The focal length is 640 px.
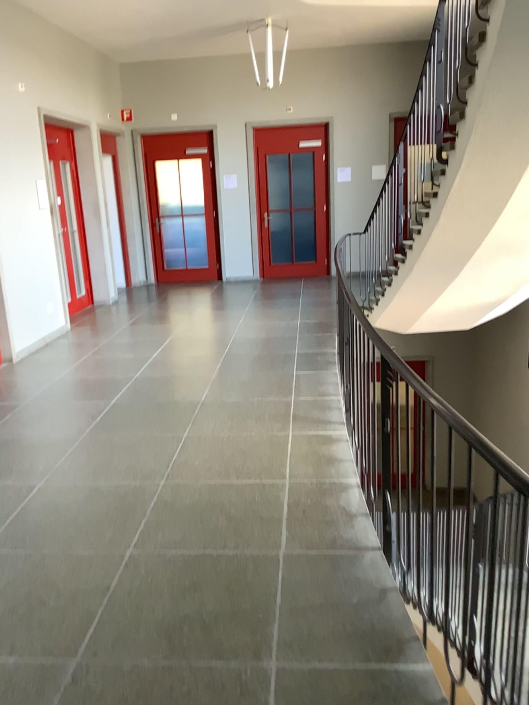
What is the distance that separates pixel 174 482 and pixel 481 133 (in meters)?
2.67

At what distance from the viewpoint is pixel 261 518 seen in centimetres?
310

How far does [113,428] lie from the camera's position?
4.29 metres

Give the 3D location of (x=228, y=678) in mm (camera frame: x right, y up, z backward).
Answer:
(-119, -1070, -2113)

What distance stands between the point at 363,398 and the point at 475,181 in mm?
1834

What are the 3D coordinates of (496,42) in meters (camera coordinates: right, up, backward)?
(1.13, 1.51, -3.11)

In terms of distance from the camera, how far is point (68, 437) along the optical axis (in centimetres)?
415

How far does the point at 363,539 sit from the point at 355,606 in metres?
0.49

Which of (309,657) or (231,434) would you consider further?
(231,434)

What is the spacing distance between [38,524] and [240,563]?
1053mm

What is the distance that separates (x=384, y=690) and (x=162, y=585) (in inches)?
38.7

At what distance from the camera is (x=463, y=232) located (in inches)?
188

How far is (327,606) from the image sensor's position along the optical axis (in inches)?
96.3

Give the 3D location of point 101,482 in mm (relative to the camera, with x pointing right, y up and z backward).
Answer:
(-896, -717, -3515)

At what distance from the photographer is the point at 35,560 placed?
2.79 meters

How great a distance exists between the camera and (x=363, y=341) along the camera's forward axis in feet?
11.2

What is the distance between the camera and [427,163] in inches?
178

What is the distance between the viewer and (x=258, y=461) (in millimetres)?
3747

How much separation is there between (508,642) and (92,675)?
1.41 metres
